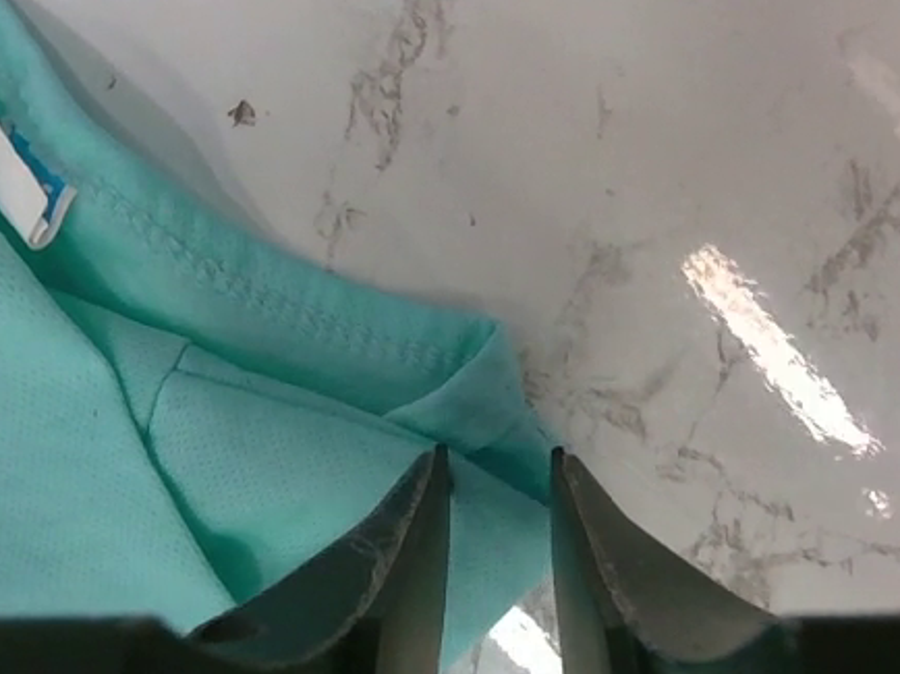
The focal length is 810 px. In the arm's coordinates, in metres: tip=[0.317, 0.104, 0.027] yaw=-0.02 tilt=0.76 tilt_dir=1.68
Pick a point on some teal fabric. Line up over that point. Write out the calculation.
Teal fabric: at (131, 419)
Going straight down, the gripper lands at: (505, 460)
Error right in the picture ≈ -0.071 m
Error up in the picture ≈ 0.009 m
Picture right, in the arm's axes = (cos(yaw), sin(yaw)) = (cos(-0.02), sin(-0.02)) = (1.000, -0.020)
Picture up, in the arm's axes = (-sin(yaw), cos(yaw)) = (0.020, 1.000)
Move = error right * picture right + error up * picture up = -0.071 * (1.000, -0.020) + 0.009 * (0.020, 1.000) = (-0.071, 0.010) m
New position = tip + move = (0.317, 0.104) + (-0.071, 0.010) = (0.246, 0.114) m
Length of the move = sqrt((-0.071)^2 + 0.010^2) = 0.072 m
Lined up already (within 0.02 m)? 0.072 >= 0.02, so no
